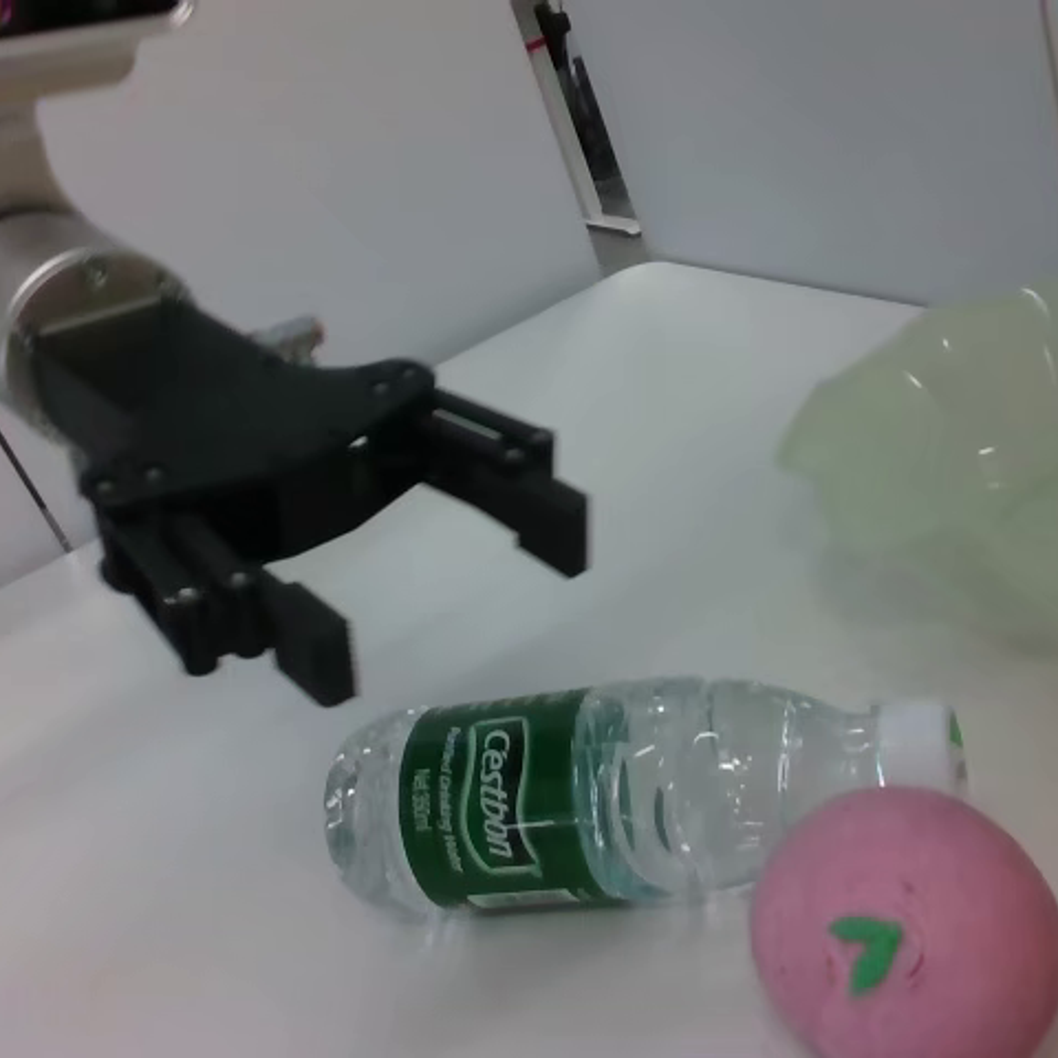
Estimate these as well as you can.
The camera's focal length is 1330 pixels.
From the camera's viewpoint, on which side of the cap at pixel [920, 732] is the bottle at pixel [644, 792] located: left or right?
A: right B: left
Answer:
B
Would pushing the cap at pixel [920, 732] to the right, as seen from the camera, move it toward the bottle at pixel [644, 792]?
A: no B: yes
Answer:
A
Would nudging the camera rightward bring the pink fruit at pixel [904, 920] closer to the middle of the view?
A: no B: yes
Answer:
B
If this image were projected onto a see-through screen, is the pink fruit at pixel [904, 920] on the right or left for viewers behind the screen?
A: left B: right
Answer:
A
